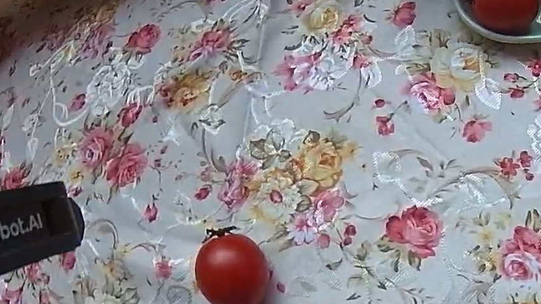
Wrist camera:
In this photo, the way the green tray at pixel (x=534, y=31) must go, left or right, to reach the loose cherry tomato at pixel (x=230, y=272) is left.
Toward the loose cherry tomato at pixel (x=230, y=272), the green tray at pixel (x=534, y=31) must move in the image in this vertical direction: down.
